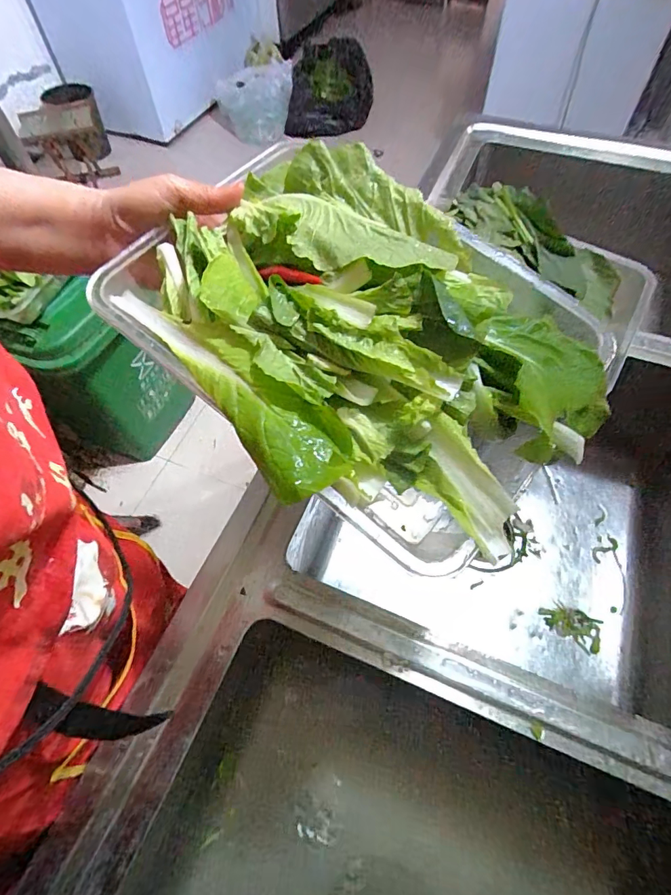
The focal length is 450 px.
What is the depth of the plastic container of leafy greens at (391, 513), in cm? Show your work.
Edges: (112, 258), (475, 557)
True size ≈ 32.6 cm
Apparent size = √((475 − 112)² + (557 − 258)²) = 470 px
Depth = focal length × true size ÷ apparent size = 450 × 32.6 ÷ 470 = 31.2 cm
